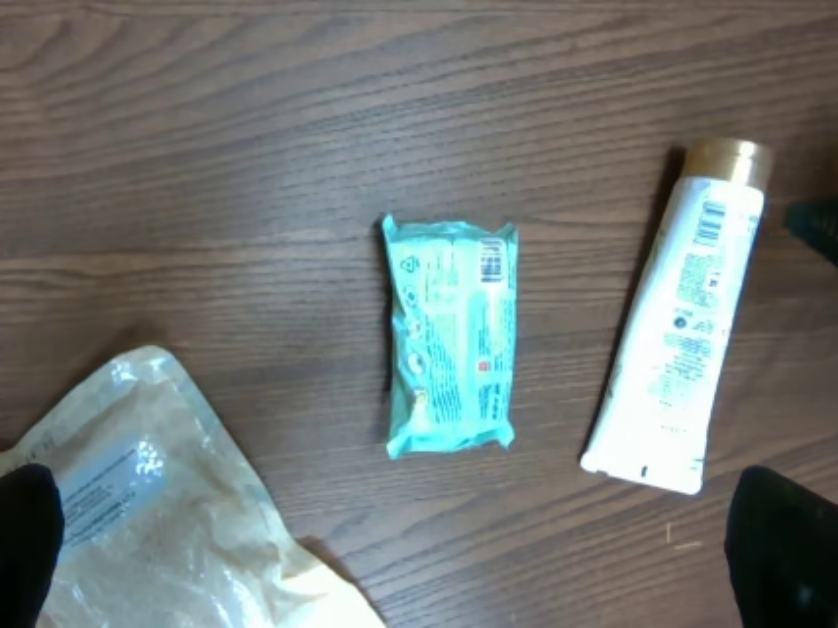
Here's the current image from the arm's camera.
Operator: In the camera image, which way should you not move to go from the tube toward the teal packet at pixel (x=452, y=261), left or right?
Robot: Right
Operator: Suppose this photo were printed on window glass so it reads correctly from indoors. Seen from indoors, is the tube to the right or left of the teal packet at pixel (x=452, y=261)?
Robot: Right
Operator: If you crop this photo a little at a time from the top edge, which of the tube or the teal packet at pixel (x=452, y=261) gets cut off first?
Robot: The teal packet
